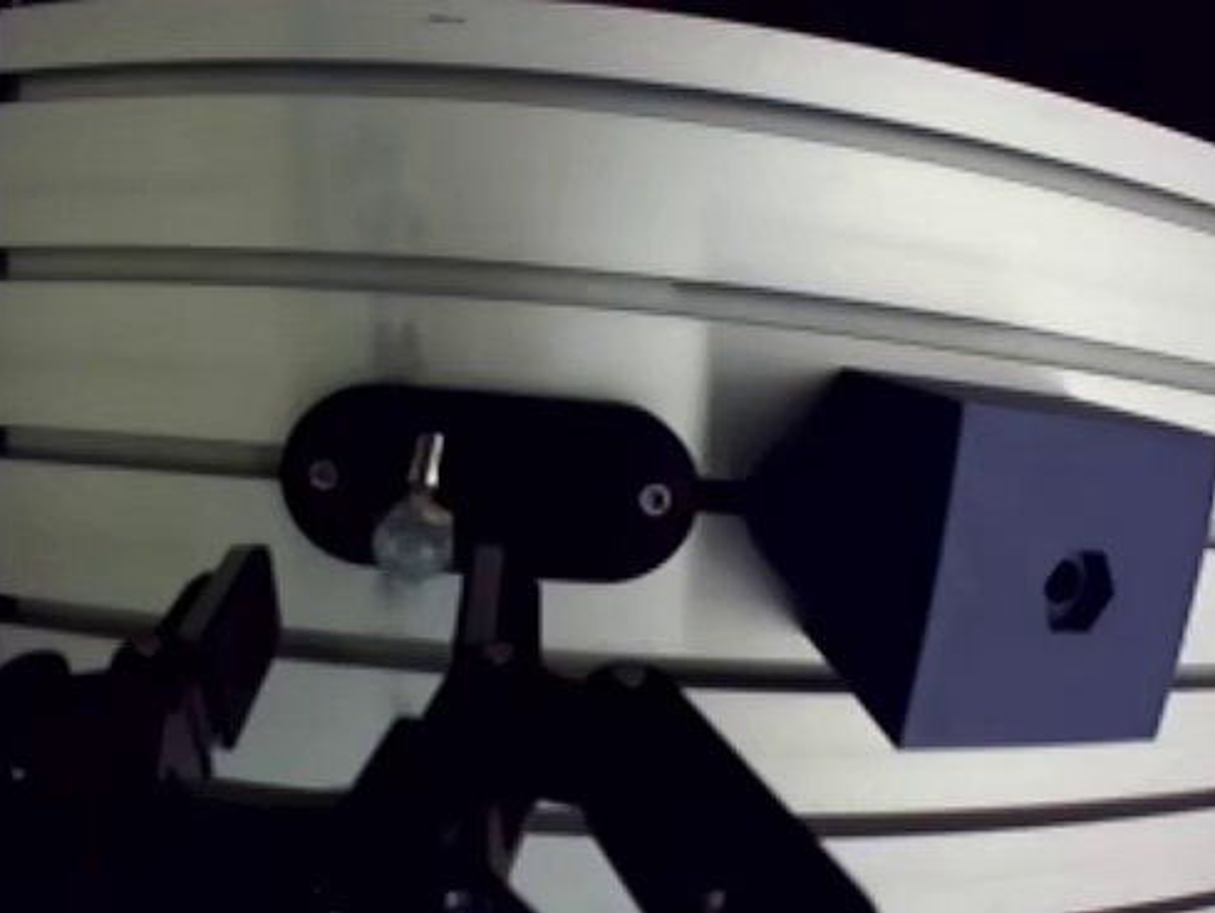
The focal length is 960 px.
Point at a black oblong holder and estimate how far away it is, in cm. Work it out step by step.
Location: (551, 465)
Endpoints: (281, 466), (693, 499)
Size in the image = sqrt((693 - 281)**2 + (499 - 466)**2) = 413 px
Actual size ~ 10.2 cm
Depth = focal length * actual size / size in the image = 960 * 10.2 / 413 = 23.7 cm
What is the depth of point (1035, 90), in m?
0.22
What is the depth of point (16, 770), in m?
0.10
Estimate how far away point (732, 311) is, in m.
0.24
